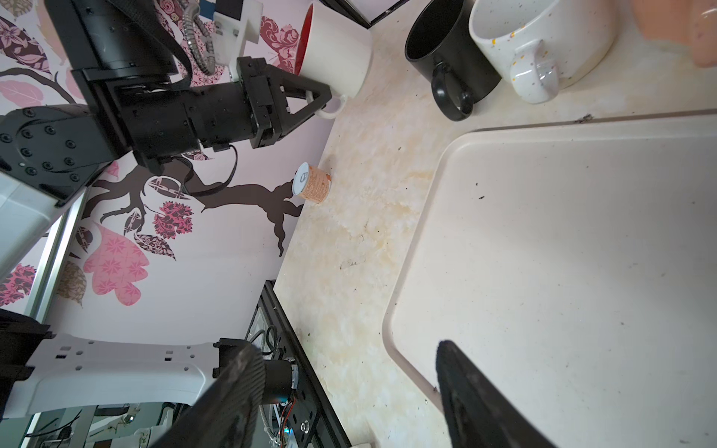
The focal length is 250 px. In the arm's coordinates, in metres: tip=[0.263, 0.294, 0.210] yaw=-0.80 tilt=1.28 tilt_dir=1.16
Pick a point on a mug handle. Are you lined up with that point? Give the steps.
Mug handle: at (456, 112)
Going straight down, the gripper lands at: (544, 378)
Gap right in the image ~ 0.028 m, after correcting for the viewing angle (in raw pixels, the point is left of the landing spot)
Gap up in the image ~ 0.241 m
Image right, in the arm's axes = (cos(yaw), sin(yaw)) = (cos(-0.80), sin(-0.80)) = (0.697, -0.717)
Image up, in the arm's axes = (-sin(yaw), cos(yaw)) = (0.717, 0.697)
Move = gap right * image right + gap up * image up = 0.028 * (0.697, -0.717) + 0.241 * (0.717, 0.697) = (0.192, 0.148) m
Goal = tip + move = (0.263, 0.294) + (0.192, 0.148) = (0.455, 0.442) m
Distance to move = sqrt(0.192**2 + 0.148**2) = 0.242 m
Lined up (within 0.02 m)? 0.242 >= 0.02, so no
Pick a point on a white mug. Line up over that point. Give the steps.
White mug: at (543, 41)
Going straight down, the gripper lands at: (544, 378)
Gap right in the image ~ 0.112 m
Gap up in the image ~ 0.198 m
Image right, in the arm's axes = (cos(yaw), sin(yaw)) = (cos(-0.80), sin(-0.80)) = (0.697, -0.717)
Image up, in the arm's axes = (-sin(yaw), cos(yaw)) = (0.717, 0.697)
Move = gap right * image right + gap up * image up = 0.112 * (0.697, -0.717) + 0.198 * (0.717, 0.697) = (0.220, 0.058) m
Goal = tip + move = (0.263, 0.294) + (0.220, 0.058) = (0.483, 0.352) m
Distance to move = sqrt(0.220**2 + 0.058**2) = 0.228 m
Lined up before the move (within 0.02 m)? 0.228 >= 0.02, so no
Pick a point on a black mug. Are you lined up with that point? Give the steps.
Black mug: at (444, 55)
Going straight down, the gripper lands at: (544, 378)
Gap right in the image ~ 0.050 m, after correcting for the viewing angle (in raw pixels, the point is left of the landing spot)
Gap up in the image ~ 0.272 m
Image right, in the arm's axes = (cos(yaw), sin(yaw)) = (cos(-0.80), sin(-0.80)) = (0.697, -0.717)
Image up, in the arm's axes = (-sin(yaw), cos(yaw)) = (0.717, 0.697)
Move = gap right * image right + gap up * image up = 0.050 * (0.697, -0.717) + 0.272 * (0.717, 0.697) = (0.230, 0.154) m
Goal = tip + move = (0.263, 0.294) + (0.230, 0.154) = (0.493, 0.448) m
Distance to move = sqrt(0.230**2 + 0.154**2) = 0.277 m
Lined up (within 0.02 m)? 0.277 >= 0.02, so no
